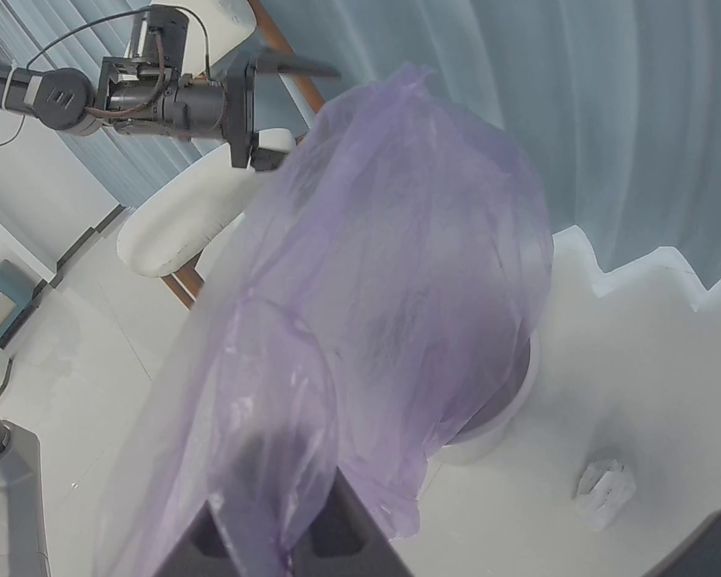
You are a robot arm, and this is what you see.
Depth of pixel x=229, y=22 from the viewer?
About 0.33 m.
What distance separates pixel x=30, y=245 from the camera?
1.86 m or so.
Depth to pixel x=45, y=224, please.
The depth is 1.99 m.
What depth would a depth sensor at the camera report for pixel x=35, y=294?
It's about 2.01 m away.
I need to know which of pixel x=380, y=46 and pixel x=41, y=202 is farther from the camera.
Farther: pixel x=41, y=202
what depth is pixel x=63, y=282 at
2.13 m or so.
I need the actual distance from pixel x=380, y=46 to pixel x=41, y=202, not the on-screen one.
Around 3.30 m, point to point.
